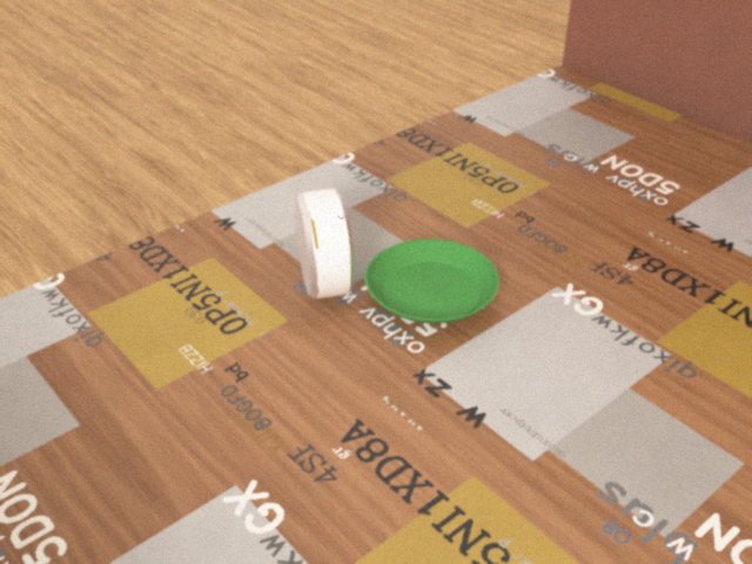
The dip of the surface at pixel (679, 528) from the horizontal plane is 0 deg.
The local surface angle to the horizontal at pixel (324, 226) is 36 deg.
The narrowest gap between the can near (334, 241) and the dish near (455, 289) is 1 centimeter.
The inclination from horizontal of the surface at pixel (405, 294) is 0 deg.
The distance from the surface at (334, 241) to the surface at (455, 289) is 12 centimeters.
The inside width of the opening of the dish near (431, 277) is 10 centimeters.
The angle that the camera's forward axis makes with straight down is 52 deg.
